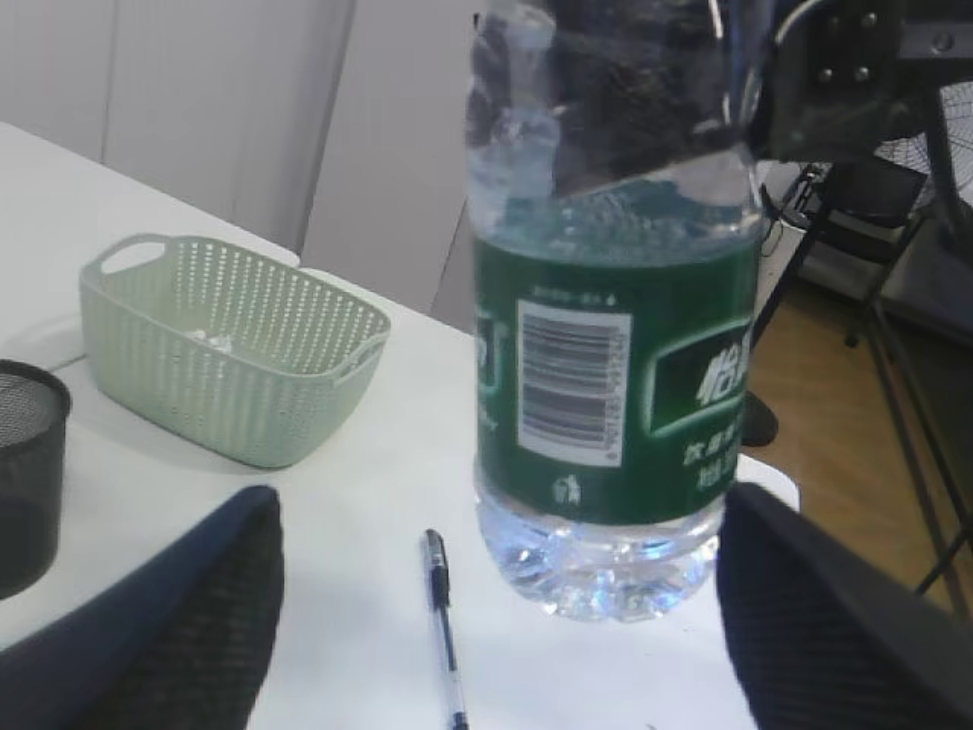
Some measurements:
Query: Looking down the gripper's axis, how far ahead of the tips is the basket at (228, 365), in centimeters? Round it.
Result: That'd be 35 cm.
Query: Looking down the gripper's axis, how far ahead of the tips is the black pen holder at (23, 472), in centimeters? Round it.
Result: That'd be 22 cm.
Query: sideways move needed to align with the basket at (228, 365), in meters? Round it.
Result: Just about 0.18 m to the left.
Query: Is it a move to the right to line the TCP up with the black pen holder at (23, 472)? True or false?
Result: false
